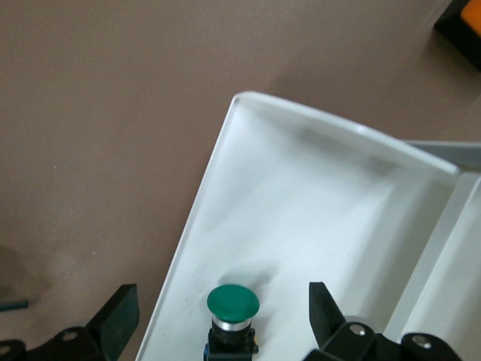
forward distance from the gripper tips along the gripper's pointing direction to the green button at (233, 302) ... 4.1 cm
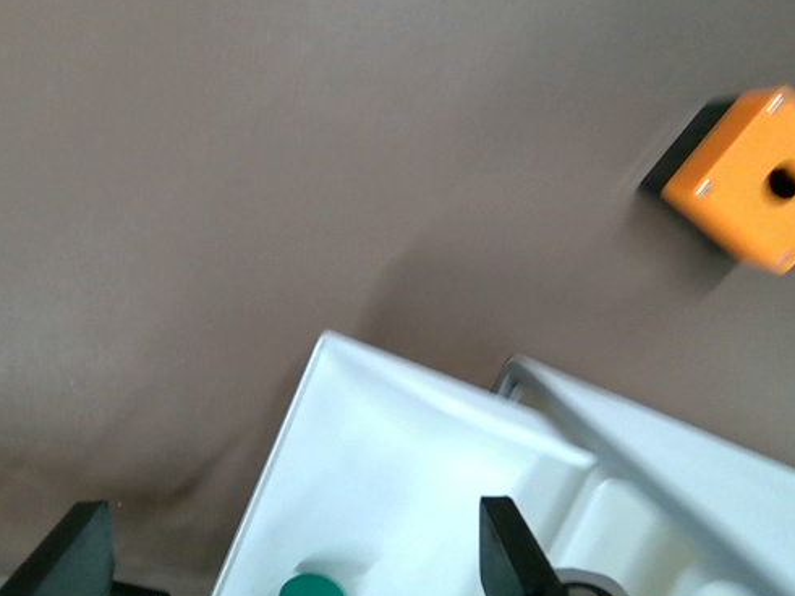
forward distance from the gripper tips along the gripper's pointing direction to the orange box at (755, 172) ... 19.4 cm
